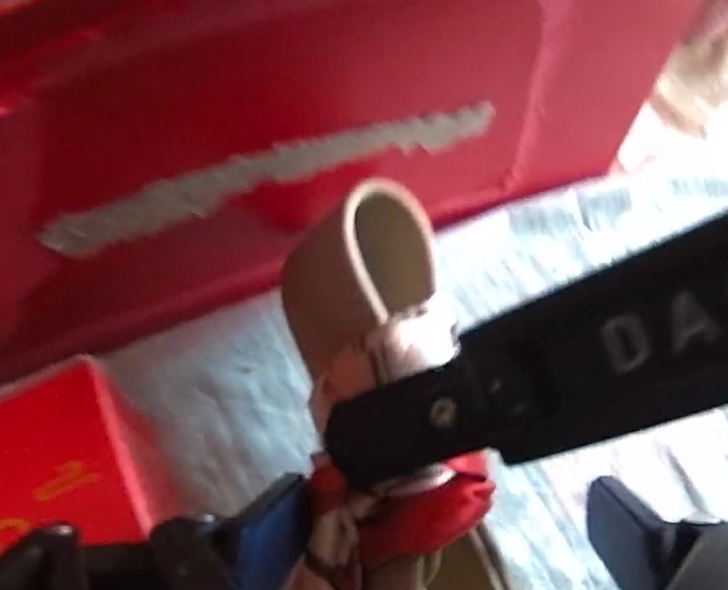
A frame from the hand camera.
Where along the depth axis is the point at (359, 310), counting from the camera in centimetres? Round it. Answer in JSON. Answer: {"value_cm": 12}
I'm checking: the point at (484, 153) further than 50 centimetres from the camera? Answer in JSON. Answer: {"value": false}
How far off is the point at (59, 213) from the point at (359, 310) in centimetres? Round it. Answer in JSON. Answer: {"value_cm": 7}
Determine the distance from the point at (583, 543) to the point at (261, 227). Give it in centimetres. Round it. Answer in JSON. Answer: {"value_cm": 13}
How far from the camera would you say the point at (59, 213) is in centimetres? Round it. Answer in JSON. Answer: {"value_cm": 13}
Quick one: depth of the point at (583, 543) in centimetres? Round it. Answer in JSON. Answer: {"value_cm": 18}
